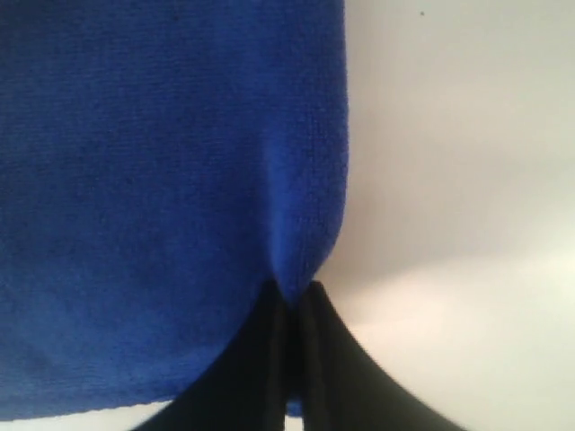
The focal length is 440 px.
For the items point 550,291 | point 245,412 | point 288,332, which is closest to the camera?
point 245,412

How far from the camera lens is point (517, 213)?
0.116 metres

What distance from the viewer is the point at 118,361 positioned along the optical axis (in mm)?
128

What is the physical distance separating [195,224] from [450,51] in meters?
0.078

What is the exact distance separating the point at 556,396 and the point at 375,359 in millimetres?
52

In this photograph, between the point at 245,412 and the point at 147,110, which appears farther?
the point at 147,110

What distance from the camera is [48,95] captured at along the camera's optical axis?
10.9 cm

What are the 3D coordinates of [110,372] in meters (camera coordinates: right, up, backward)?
(-0.051, -0.051, -0.129)

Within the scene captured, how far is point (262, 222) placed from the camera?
116 millimetres

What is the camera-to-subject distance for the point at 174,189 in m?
0.114

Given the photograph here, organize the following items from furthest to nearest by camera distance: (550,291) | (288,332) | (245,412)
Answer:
(550,291) → (288,332) → (245,412)

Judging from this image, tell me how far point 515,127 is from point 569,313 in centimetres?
5.3

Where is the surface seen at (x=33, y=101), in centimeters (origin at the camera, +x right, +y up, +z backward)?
(-6.1, 2.3, -10.9)

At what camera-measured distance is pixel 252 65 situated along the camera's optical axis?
0.351 ft

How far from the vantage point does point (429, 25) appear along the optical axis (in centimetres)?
10.9

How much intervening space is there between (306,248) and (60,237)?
0.065m

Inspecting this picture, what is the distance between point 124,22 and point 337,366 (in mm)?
89

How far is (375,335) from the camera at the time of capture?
12.6cm

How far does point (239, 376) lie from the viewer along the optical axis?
2.89 inches

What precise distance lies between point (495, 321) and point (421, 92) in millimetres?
66

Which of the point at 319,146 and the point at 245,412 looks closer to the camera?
the point at 245,412

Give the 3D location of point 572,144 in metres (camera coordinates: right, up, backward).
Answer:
(0.072, 0.013, -0.112)
